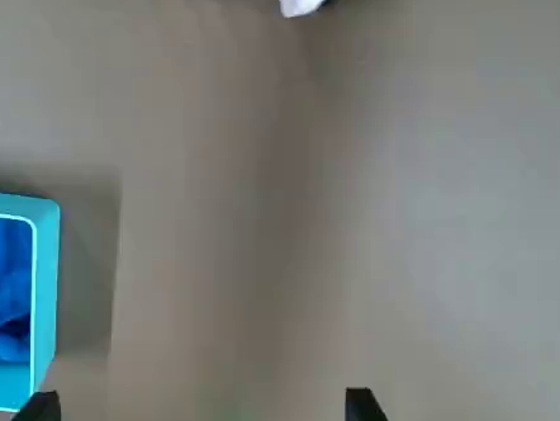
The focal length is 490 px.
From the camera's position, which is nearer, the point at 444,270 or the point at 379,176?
the point at 379,176

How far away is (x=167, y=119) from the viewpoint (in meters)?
0.560

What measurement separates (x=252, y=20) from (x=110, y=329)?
0.420 m

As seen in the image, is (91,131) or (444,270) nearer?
(91,131)

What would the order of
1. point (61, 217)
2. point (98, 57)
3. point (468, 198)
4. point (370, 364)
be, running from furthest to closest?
1. point (370, 364)
2. point (468, 198)
3. point (61, 217)
4. point (98, 57)

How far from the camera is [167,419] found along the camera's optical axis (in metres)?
0.671

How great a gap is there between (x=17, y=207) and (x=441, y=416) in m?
0.624

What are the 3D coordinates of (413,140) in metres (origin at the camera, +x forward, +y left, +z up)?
(0.592, -0.155, 0.082)

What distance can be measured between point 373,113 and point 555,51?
21.0 centimetres

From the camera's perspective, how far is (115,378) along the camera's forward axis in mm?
647

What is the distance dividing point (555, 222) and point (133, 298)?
537mm

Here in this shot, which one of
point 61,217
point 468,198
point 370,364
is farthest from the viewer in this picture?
point 370,364

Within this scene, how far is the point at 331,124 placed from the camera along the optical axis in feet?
1.897

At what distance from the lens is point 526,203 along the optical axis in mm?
626

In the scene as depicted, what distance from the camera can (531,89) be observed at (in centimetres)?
58.7

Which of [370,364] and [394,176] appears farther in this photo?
[370,364]

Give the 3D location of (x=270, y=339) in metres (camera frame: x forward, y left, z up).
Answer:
(0.649, 0.013, -0.171)

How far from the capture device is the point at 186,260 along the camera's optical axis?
60.9 cm

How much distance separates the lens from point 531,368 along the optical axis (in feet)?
2.277

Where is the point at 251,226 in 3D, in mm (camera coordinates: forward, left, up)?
(604, 36, -20)

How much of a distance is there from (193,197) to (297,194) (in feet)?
0.411

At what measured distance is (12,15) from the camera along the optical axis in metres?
0.513
